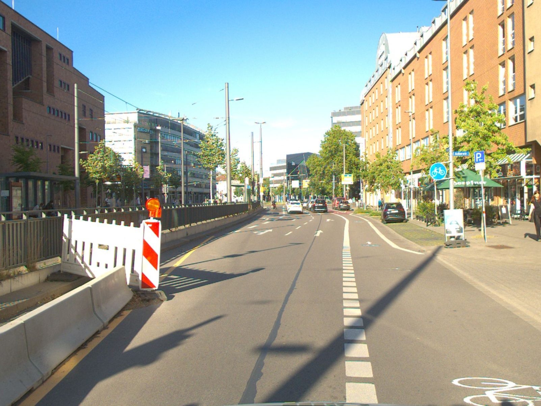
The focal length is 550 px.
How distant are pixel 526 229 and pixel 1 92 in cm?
5349

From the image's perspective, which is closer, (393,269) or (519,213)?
(393,269)

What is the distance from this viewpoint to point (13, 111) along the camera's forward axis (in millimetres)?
59269

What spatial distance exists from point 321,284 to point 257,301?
2.08 meters

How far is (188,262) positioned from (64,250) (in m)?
4.90

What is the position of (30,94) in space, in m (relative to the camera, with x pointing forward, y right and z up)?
(66.58, -28.56, 12.32)

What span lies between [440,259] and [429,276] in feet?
13.0

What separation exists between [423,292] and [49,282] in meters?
6.56

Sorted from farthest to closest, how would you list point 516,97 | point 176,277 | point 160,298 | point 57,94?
point 57,94 > point 516,97 > point 176,277 > point 160,298

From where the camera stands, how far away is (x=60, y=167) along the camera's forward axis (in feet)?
234

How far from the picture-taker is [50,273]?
32.4 ft

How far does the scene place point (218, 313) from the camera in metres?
7.70

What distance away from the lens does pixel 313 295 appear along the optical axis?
30.1ft

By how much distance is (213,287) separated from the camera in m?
10.1

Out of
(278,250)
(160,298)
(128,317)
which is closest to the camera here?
(128,317)

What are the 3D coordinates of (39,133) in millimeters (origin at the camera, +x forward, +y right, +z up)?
(65532, -27112, 7834)

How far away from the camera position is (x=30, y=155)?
55.2 metres

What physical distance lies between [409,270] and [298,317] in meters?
6.16

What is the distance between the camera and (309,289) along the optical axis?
997cm

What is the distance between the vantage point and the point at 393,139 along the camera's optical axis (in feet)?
253

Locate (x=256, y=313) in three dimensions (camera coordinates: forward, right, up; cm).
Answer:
(758, -19, -146)

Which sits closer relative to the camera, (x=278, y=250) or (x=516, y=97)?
(x=278, y=250)

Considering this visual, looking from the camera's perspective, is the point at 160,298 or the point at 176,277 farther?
the point at 176,277
